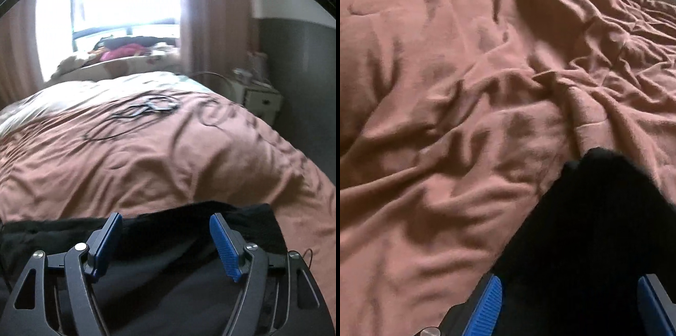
**Give me the depth of the surface at 536,296. Use a full sentence.**
From where the picture was taken, the surface at 536,296 is about 0.17 m away.

**How far into the scene is the surface at 444,10, counting from the camera? Use a full sentence.**
The estimated depth of the surface at 444,10 from the camera is 0.30 m.

**Report the depth difference of the surface at 525,17 with respect to the surface at 374,138. Use a full sentence.**
The camera's distance to the surface at 525,17 is greater than its distance to the surface at 374,138 by 0.14 m.

**What depth would a depth sensor at the camera report for the surface at 589,76? Use a full sentence.**
The scene depth at the surface at 589,76 is 0.29 m.

**Is the surface at 434,315 more in the foreground than the surface at 547,105? Write 1 for yes and 0 for no.**
1

**how far away is the surface at 589,76 from the surface at 525,17
Reply in plain English.**
Straight-line distance, the surface at 525,17 to the surface at 589,76: 0.16 m.

